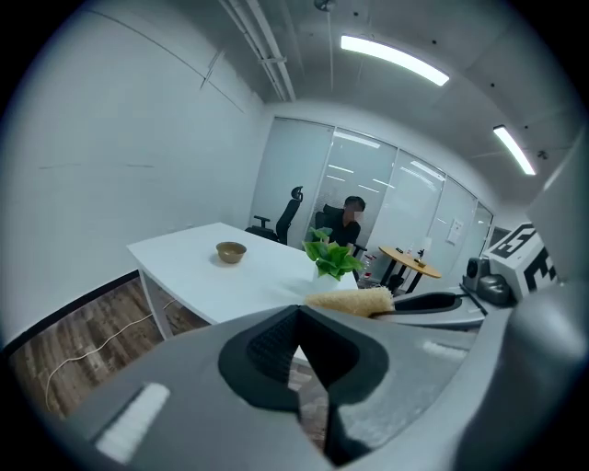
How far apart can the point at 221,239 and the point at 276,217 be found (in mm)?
1826

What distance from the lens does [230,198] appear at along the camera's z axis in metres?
2.09

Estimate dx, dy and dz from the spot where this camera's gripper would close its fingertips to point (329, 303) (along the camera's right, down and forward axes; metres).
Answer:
(0.027, 0.016, 0.025)

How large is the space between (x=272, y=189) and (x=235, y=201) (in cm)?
68.5

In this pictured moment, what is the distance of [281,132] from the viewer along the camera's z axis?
2.08 metres

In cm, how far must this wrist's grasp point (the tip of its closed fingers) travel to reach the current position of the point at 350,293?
5.4

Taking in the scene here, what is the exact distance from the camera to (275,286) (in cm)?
44.1

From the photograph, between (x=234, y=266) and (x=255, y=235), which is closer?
(x=234, y=266)

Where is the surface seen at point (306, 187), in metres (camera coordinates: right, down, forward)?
(0.173, -0.819, 2.217)

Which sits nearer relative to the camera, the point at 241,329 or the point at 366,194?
the point at 241,329

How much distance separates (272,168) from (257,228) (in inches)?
52.71

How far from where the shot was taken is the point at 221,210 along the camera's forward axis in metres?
2.01

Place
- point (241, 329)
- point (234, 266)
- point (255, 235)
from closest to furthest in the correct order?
point (241, 329) → point (234, 266) → point (255, 235)

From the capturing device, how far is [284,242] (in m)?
1.77

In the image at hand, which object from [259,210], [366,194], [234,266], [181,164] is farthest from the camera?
[259,210]

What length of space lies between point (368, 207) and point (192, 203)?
250.7cm

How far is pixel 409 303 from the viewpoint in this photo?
0.12 meters

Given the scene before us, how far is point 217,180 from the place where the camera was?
1.71 metres

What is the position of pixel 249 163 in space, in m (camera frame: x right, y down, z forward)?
(-0.794, -1.281, 2.193)

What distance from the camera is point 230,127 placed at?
150.7 centimetres

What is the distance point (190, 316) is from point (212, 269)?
835 mm

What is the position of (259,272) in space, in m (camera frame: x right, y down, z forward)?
(-0.130, 0.133, 0.491)

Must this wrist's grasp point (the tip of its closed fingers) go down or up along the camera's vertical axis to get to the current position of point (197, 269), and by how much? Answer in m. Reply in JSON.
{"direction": "down", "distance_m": 0.056}

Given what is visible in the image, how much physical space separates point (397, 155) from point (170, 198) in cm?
313.6

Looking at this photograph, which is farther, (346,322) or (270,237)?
(270,237)

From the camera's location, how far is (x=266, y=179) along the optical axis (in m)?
2.34

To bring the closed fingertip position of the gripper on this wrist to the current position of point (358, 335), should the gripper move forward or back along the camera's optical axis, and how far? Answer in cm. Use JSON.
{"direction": "back", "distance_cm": 5.3}
